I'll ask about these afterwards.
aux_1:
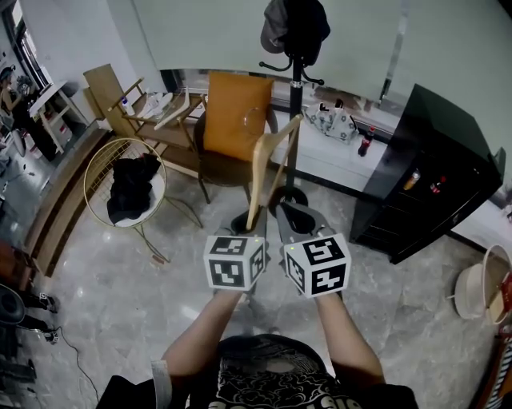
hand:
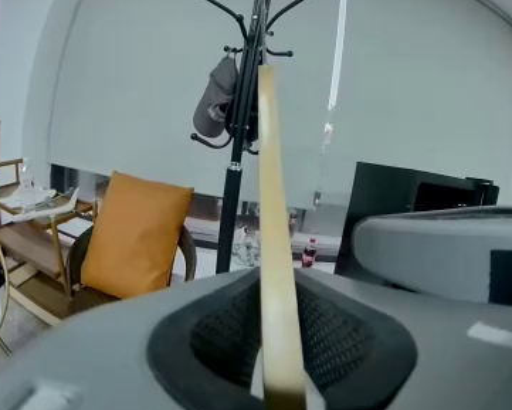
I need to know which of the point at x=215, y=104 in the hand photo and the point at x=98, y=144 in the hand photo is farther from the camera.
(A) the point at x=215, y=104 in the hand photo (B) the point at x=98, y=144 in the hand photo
B
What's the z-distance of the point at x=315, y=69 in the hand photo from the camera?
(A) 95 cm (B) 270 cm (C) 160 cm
A
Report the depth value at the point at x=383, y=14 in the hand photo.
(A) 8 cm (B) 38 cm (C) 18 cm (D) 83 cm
D
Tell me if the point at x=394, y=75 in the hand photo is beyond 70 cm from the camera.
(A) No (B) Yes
B
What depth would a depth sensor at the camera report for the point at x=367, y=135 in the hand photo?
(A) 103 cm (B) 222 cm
A
